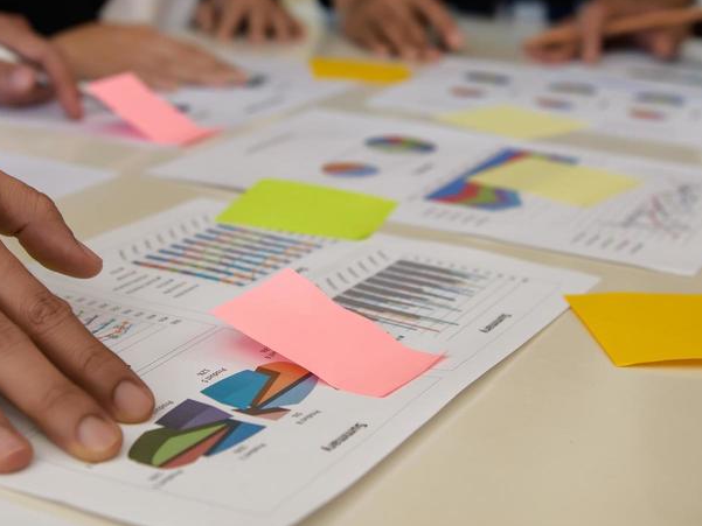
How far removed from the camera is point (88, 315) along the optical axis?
1.78 feet

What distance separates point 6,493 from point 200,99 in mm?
718

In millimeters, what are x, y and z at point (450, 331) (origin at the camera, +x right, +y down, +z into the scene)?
(51, 36, 550)

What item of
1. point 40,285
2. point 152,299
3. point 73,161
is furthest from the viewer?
point 73,161

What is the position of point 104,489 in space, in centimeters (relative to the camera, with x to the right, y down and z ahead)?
(-9, 8, 39)

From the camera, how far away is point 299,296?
551 millimetres

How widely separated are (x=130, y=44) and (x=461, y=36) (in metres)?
0.49

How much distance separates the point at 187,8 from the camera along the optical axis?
166 cm

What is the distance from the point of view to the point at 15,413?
0.45 m

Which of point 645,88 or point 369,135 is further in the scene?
point 645,88

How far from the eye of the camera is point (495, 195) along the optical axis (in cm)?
80

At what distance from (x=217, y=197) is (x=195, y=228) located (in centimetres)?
8

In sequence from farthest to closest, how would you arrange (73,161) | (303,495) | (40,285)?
(73,161), (40,285), (303,495)

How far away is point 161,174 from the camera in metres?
0.81

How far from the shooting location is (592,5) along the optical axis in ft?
4.55

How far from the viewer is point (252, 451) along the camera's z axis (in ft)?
1.39

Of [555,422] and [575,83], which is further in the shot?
[575,83]

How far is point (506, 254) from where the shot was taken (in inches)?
26.9

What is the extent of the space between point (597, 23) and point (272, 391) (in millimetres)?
1014

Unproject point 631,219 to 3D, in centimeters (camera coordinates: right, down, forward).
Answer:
(20, -3, 76)

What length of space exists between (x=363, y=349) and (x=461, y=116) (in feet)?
1.87

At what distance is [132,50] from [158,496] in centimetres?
83

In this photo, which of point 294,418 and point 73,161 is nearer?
point 294,418
